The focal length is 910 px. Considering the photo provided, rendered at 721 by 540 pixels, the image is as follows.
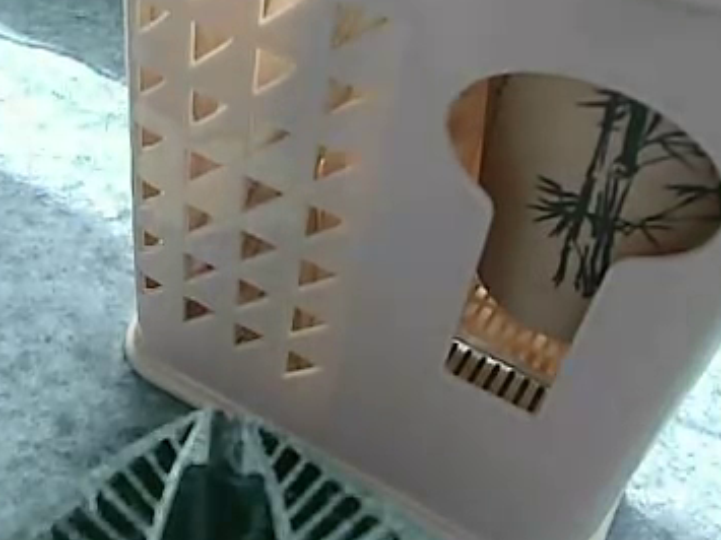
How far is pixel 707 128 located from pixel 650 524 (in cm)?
14.1

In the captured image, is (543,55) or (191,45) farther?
(191,45)

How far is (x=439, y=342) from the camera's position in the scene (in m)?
0.20

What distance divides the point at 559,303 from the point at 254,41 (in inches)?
3.06

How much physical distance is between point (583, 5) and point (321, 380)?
4.54 inches

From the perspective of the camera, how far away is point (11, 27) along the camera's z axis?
1.272 feet

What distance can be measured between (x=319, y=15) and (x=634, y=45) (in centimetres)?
5.5

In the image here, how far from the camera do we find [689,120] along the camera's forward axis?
14.6 centimetres

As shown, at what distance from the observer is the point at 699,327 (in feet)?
0.56

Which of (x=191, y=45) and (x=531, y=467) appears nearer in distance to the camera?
(x=191, y=45)

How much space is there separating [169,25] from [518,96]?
73mm

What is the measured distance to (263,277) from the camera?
21.4cm

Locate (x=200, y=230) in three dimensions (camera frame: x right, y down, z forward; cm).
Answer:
(-3.8, -0.9, 21.6)

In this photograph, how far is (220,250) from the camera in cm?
21.6

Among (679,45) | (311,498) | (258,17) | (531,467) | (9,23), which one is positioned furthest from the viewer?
(9,23)

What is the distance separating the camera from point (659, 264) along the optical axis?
16.4 centimetres

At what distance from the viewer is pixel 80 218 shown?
0.994 feet

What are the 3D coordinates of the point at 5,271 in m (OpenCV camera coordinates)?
(-0.111, 0.000, 0.278)

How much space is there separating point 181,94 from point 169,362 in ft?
0.29

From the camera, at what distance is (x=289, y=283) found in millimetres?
211

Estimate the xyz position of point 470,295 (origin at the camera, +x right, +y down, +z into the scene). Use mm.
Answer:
(22, 5, 190)

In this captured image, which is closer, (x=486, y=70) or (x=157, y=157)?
(x=486, y=70)

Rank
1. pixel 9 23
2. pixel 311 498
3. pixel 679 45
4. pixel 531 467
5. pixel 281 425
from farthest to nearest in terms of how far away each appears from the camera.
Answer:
pixel 9 23, pixel 281 425, pixel 531 467, pixel 679 45, pixel 311 498
